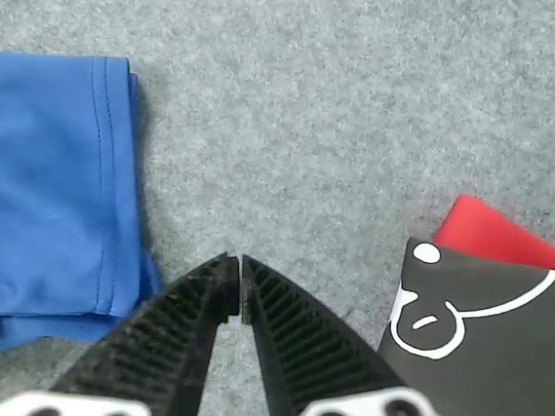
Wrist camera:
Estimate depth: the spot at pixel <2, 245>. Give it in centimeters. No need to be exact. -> 21
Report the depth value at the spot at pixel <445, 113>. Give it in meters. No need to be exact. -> 0.24
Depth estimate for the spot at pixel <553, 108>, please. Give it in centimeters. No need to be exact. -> 24
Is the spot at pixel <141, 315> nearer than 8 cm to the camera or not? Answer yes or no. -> no
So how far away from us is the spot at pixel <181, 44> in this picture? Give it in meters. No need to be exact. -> 0.24
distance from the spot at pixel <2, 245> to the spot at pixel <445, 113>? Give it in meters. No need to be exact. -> 0.24
